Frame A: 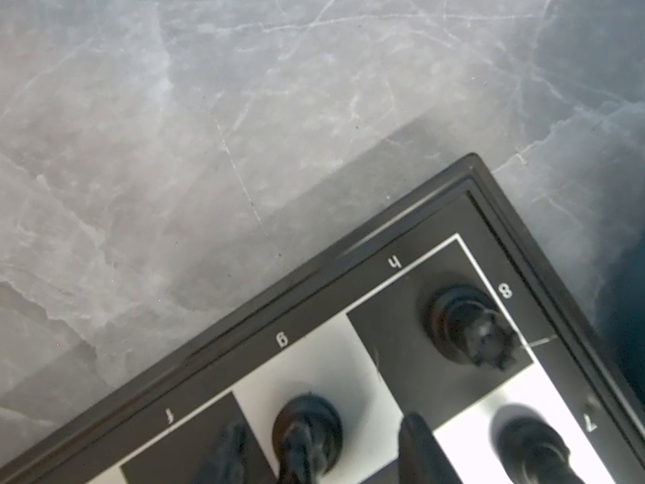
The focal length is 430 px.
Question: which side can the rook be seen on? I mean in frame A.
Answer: Right.

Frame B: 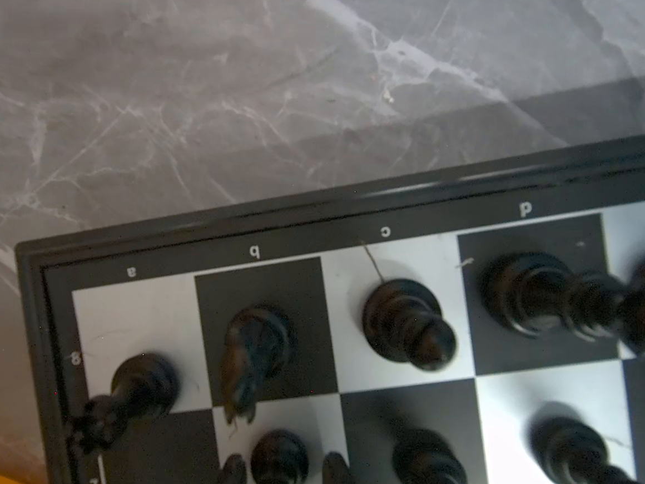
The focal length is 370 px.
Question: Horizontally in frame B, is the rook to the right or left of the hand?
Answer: Left.

